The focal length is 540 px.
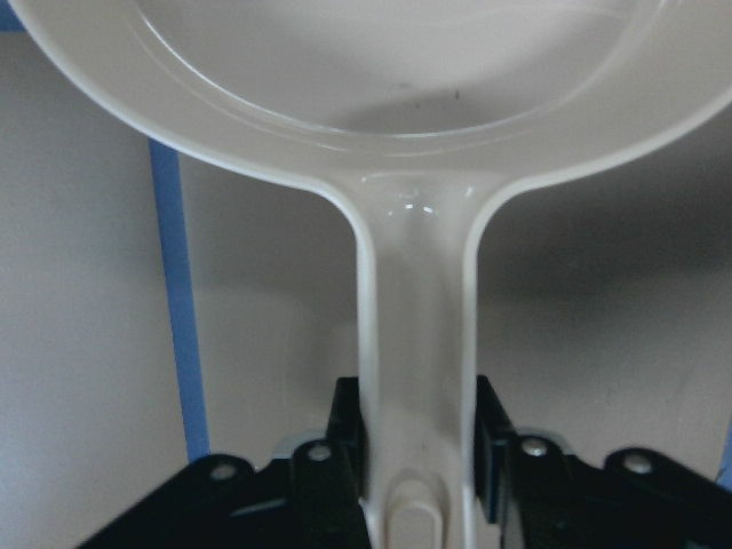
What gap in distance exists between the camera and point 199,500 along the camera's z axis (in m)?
0.09

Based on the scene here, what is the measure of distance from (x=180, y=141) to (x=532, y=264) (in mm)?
137

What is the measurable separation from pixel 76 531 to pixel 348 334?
156mm

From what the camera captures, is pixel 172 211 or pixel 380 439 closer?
pixel 380 439

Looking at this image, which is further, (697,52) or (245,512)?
(697,52)

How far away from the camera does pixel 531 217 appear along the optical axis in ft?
0.67

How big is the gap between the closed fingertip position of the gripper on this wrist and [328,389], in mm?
72

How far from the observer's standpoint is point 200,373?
0.722 ft

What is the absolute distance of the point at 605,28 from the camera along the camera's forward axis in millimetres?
180

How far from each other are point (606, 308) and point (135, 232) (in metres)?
0.19

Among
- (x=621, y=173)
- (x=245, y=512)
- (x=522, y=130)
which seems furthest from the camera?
(x=621, y=173)

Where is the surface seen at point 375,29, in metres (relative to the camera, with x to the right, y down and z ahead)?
(0.000, -0.084, 0.185)

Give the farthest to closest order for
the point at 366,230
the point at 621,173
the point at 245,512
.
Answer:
the point at 621,173, the point at 366,230, the point at 245,512

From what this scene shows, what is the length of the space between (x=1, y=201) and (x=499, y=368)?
0.20 meters

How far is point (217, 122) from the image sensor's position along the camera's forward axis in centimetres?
16.1

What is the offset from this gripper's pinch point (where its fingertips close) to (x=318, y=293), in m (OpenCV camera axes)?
(-0.034, -0.031, 0.052)

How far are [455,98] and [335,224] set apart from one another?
2.49 inches

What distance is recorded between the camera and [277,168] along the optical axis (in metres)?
0.14

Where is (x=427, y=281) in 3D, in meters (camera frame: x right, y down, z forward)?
(0.014, 0.002, 0.146)

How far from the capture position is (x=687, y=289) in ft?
0.71

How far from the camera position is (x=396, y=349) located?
0.14 m

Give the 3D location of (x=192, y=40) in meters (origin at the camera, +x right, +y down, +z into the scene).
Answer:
(-0.060, -0.077, 0.176)

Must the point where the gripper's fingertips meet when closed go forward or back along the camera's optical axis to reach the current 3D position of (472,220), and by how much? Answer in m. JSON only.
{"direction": "back", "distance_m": 0.018}

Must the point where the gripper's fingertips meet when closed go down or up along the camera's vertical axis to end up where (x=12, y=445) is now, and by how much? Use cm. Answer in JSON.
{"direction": "down", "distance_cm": 3.5}

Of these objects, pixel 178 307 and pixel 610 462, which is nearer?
pixel 610 462

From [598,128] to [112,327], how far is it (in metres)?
0.19

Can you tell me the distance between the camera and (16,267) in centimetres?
20.5
